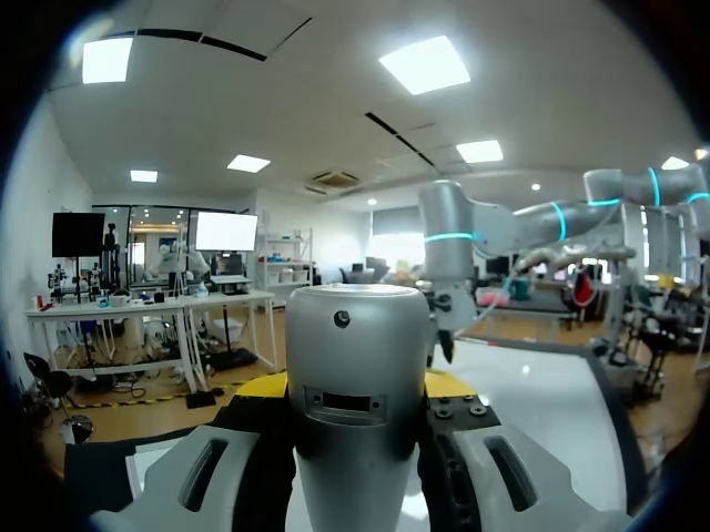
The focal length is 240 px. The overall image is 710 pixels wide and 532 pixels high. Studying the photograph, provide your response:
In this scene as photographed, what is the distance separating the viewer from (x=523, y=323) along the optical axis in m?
3.080

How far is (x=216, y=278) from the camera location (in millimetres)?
1826

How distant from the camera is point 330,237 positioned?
5.847 meters

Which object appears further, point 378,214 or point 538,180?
point 378,214

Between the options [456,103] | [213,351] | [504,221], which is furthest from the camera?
[213,351]

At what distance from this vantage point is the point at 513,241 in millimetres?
396

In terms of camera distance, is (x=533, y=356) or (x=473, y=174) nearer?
(x=533, y=356)

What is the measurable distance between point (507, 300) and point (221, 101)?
3.059 m

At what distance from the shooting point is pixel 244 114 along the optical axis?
188.6 cm

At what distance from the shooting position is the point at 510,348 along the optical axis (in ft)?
2.022

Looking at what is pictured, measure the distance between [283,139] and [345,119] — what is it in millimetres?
914

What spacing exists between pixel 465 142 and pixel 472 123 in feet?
1.557

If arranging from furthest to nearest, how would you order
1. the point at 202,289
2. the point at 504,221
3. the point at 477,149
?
the point at 477,149, the point at 202,289, the point at 504,221

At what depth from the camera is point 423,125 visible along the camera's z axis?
231.1cm

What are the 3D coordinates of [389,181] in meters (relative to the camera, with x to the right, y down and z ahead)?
(0.583, -1.844, 4.373)

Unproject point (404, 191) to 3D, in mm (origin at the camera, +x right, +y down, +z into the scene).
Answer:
(893, -1693, 4519)

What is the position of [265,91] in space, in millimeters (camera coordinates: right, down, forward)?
(-892, -1725, 1578)

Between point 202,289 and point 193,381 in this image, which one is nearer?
point 193,381

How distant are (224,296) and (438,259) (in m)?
1.829

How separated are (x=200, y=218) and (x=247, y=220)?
49.6cm

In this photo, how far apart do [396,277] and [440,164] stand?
2302 millimetres

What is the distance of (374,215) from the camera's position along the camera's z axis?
6.017 metres

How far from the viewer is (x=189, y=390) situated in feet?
4.450
